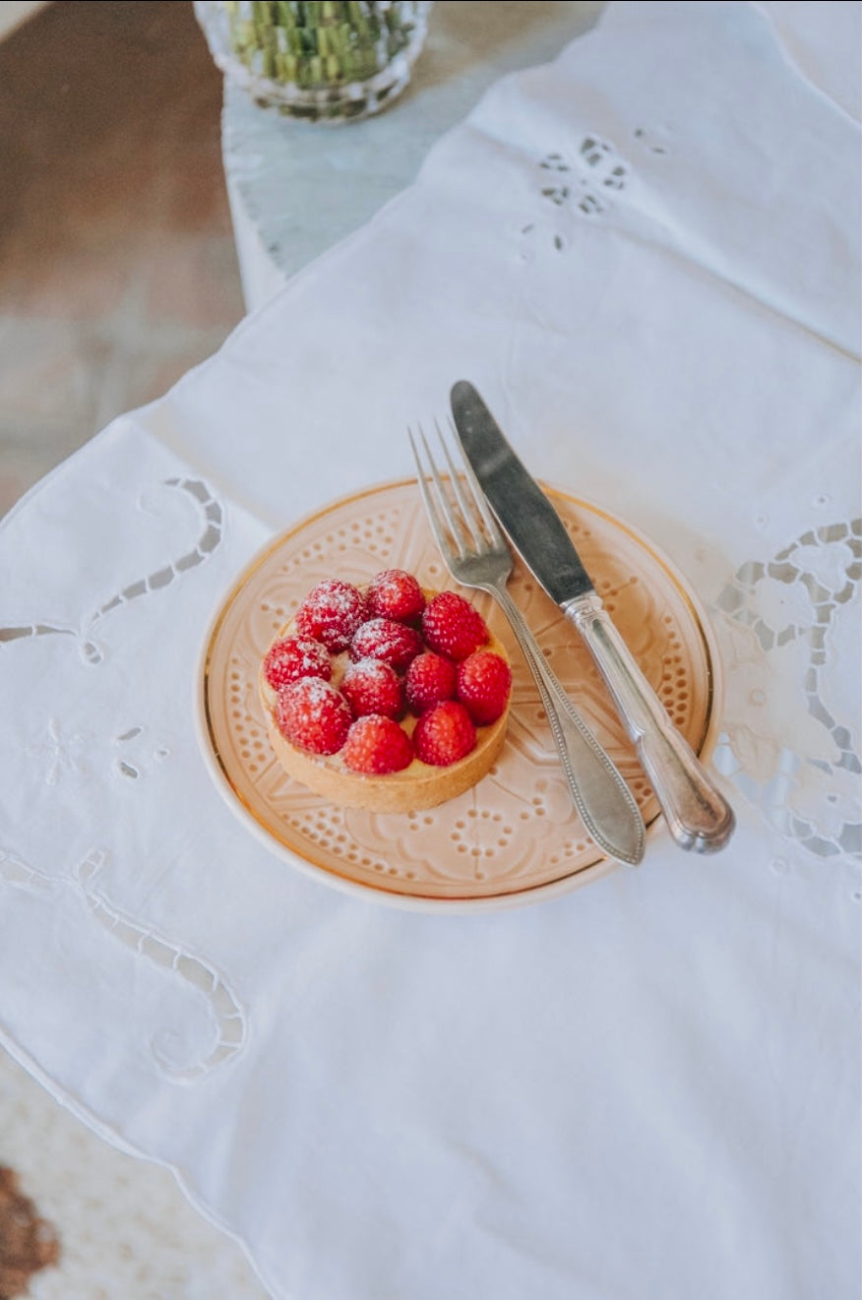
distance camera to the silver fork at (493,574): 71.4 cm.
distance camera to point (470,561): 71.5 cm.
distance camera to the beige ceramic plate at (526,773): 66.4 cm.
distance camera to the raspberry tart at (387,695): 64.4 cm.
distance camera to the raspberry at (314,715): 63.5 cm.
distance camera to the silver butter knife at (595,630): 68.2 cm.
